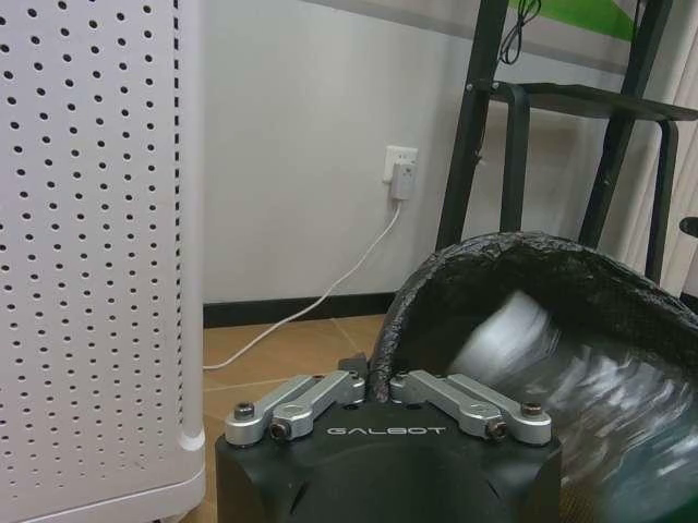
> Give me the range from the camera to the spot at pixel column 672, row 69.
112.7 cm.
> distance from camera to the spot at pixel column 187, row 68?
33.9 cm.
> Determine whether the spot at pixel column 53, row 216 is positioned at a distance of less than 19 cm from the camera.
No.
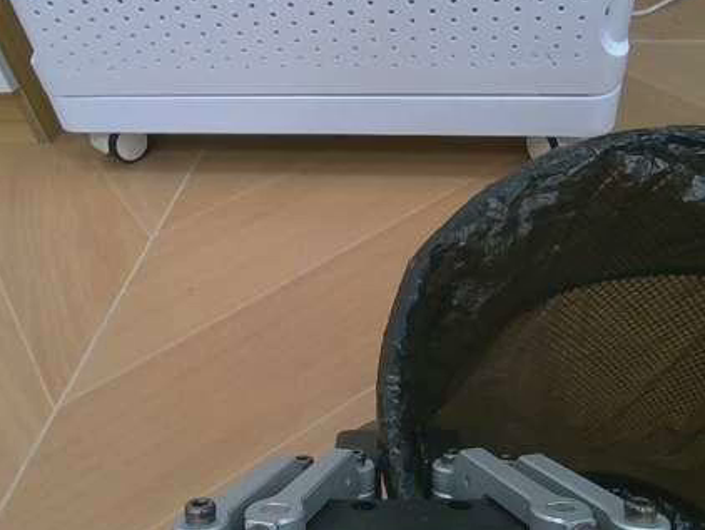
> Give me the range from the camera to the spot at pixel column 633, row 87.
75.7 cm.
> distance from camera to the spot at pixel column 132, row 463?
49.2 cm.
> Determine whether the spot at pixel column 136, row 134 is positioned at a distance of less than 60 cm from the camera.
No.
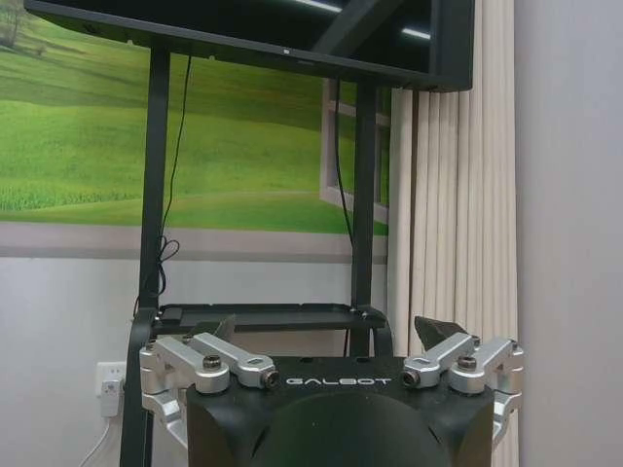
> Give me the range from the camera to the spot at pixel column 340, row 197.
111.7 cm.
> distance from camera to the spot at pixel column 217, row 190?
103.1 cm.
> Determine whether the spot at pixel column 322, row 242 is positioned at a distance of less than 50 cm from the camera.
No.
